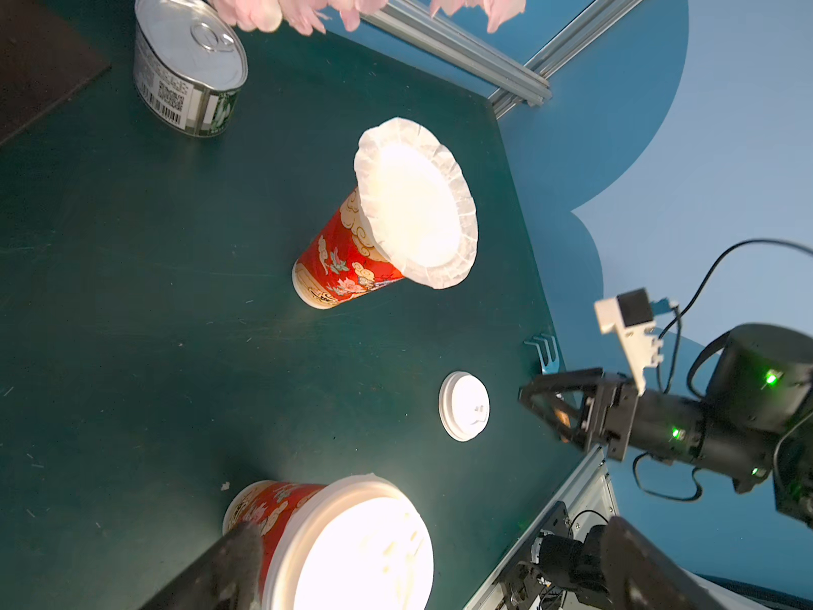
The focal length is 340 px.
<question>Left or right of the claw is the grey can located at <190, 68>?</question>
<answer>Left.</answer>
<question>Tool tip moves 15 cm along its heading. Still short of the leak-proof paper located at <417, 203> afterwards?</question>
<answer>Yes.</answer>
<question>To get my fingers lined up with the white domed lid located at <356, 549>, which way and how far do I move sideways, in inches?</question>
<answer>Left: 1.5 in.</answer>
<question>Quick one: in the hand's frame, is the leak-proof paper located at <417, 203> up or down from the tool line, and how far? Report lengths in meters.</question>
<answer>Up: 0.051 m.</answer>
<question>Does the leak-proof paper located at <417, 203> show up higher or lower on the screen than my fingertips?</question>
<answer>Higher.</answer>
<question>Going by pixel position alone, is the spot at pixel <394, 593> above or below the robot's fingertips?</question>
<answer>Below.</answer>
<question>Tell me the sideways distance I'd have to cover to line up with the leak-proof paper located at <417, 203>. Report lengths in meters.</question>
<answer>Left: 0.010 m.</answer>
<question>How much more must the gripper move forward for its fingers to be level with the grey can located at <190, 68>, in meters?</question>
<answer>Roughly 0.260 m.</answer>
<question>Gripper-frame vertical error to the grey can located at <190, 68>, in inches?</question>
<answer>Up: 5.4 in.</answer>
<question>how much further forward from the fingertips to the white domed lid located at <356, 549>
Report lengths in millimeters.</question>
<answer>Roughly 42 mm.</answer>
